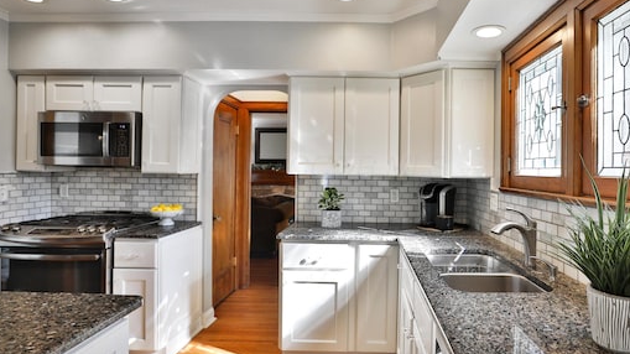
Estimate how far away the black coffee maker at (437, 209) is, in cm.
276.6
